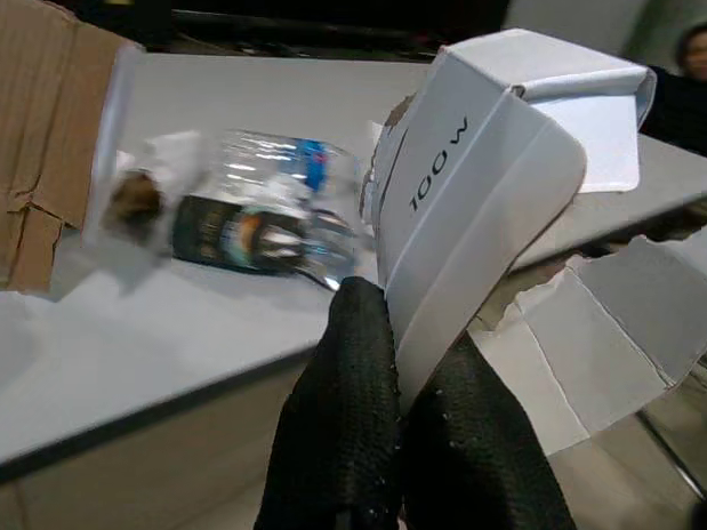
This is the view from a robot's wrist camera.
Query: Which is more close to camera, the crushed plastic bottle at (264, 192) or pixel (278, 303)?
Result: pixel (278, 303)
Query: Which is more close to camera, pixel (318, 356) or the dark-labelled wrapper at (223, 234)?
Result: pixel (318, 356)
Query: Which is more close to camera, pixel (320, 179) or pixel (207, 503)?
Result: pixel (320, 179)
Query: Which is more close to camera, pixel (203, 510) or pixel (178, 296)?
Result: pixel (178, 296)
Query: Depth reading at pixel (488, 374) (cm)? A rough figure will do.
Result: about 7 centimeters
